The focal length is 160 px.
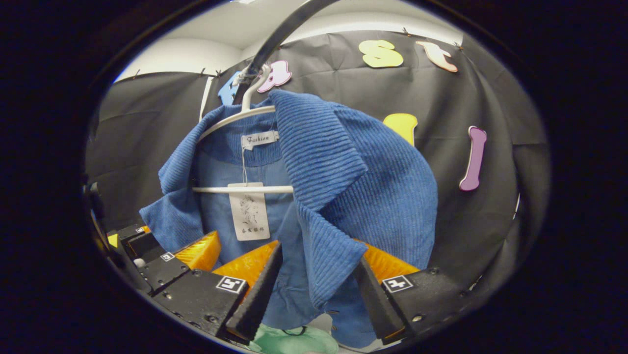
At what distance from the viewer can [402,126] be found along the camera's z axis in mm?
474

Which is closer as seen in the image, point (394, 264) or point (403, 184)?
point (394, 264)

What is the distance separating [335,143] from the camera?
11.4cm

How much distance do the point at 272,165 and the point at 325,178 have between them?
0.298ft

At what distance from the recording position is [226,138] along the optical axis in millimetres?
173

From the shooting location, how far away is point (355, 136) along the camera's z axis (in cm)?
12.4

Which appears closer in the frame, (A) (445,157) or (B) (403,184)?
(B) (403,184)

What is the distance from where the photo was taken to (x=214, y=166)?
178 millimetres

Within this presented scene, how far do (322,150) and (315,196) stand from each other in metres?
0.04

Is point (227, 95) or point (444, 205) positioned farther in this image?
point (227, 95)

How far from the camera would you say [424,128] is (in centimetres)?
44.3

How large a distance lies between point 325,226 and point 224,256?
194mm

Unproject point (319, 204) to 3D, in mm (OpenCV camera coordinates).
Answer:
(3, 19, 110)

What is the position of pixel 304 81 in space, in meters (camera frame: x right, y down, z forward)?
(-0.051, -0.531, 0.596)

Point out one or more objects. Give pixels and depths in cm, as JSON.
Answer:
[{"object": "paper tag", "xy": [248, 210], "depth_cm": 19.2}]

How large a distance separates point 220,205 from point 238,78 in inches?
8.08

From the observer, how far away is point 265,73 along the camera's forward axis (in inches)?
5.75

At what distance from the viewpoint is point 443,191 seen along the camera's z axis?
0.44m
